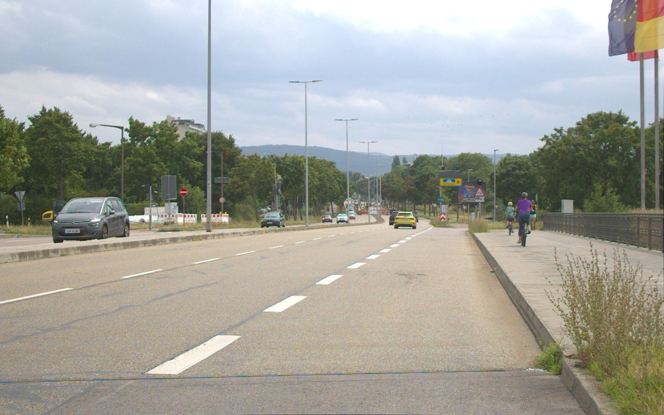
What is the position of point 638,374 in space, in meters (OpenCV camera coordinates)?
(2.07, 1.14, 7.95)

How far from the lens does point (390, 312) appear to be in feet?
54.2

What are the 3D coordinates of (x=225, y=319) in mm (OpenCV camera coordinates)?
(-1304, 1445, 14832)

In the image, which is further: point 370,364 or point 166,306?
point 166,306

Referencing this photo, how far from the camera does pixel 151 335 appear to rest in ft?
42.0

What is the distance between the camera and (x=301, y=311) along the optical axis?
16.2 meters

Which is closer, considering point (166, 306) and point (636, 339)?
point (636, 339)

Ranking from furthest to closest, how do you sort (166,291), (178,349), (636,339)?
(166,291)
(178,349)
(636,339)

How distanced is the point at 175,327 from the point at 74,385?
4.31 meters

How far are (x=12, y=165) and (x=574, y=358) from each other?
6141cm

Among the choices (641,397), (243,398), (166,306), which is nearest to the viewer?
(641,397)

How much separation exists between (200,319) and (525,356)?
4563mm

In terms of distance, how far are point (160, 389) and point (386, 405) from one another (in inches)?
70.2

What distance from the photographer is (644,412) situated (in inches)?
294

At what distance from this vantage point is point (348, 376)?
10334 millimetres

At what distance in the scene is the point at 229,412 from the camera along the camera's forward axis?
843 cm

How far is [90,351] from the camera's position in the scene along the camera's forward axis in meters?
11.4

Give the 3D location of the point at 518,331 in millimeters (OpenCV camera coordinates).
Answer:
(2269, 1531, 14249)

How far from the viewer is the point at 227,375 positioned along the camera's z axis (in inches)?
400

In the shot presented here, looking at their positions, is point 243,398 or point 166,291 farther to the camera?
point 166,291

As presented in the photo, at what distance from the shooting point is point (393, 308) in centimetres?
1712

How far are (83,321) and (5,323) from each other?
0.91 metres

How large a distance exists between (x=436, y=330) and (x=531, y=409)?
5384 millimetres
